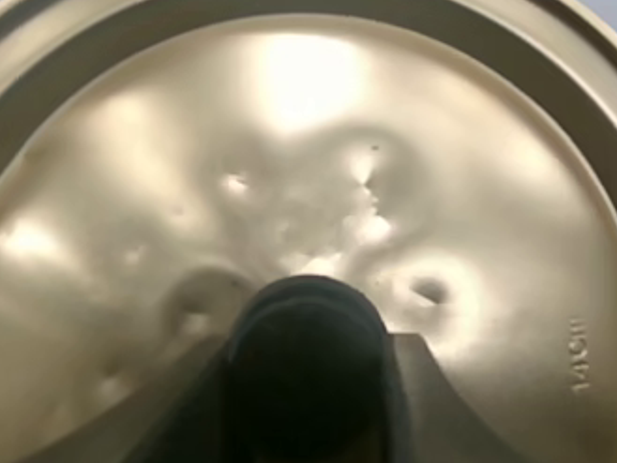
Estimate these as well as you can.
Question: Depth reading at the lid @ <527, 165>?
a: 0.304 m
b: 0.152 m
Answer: b: 0.152 m

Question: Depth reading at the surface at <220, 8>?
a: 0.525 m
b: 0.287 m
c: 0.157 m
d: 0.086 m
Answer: c: 0.157 m

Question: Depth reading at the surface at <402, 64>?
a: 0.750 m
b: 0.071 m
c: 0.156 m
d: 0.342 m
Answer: c: 0.156 m

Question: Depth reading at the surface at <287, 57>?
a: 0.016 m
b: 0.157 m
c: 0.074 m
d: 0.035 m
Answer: b: 0.157 m

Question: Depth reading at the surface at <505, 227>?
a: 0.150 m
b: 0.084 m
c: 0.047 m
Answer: a: 0.150 m

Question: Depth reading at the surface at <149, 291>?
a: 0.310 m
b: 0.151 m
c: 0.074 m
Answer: b: 0.151 m

